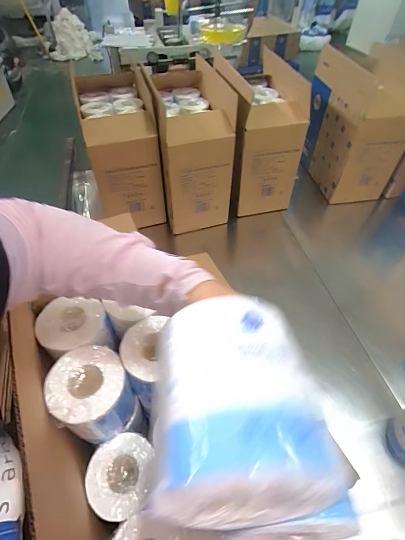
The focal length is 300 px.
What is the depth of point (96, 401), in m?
0.377
